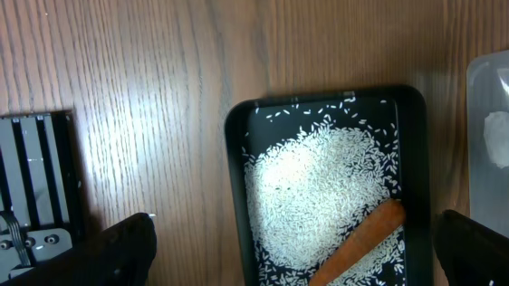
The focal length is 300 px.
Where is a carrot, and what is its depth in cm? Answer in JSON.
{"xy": [358, 241], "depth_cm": 30.3}
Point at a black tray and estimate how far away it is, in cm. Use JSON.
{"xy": [234, 186], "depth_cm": 29.8}
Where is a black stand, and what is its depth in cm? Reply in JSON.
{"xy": [36, 186], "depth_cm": 26.3}
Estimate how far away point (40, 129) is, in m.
0.260
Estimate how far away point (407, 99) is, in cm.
29.4
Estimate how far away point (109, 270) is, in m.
0.073
